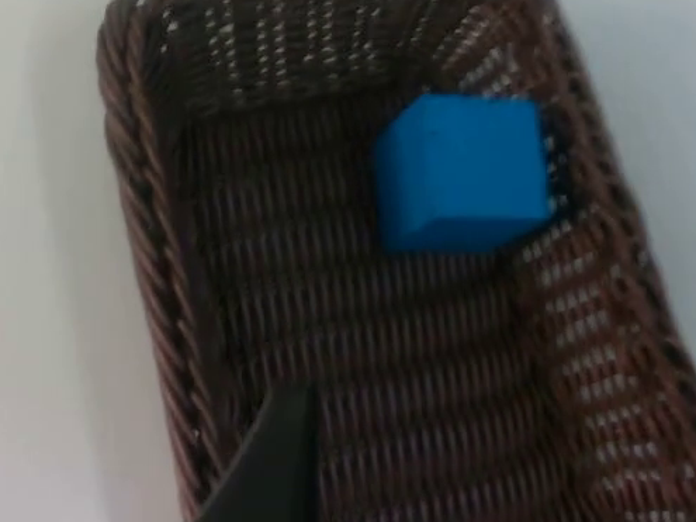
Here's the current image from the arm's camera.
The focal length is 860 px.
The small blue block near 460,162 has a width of 0.068 m.
